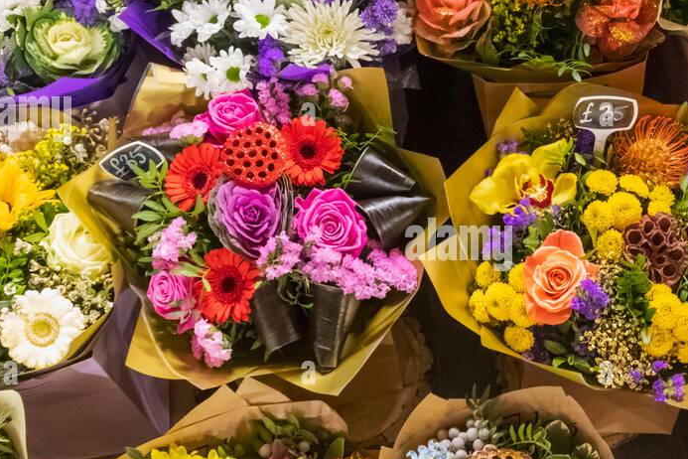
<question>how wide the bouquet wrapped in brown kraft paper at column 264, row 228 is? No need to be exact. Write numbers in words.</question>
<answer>three hundred forty-nine millimetres</answer>
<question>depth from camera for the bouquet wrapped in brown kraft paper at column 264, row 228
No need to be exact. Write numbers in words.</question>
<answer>eight hundred seventy-eight millimetres</answer>
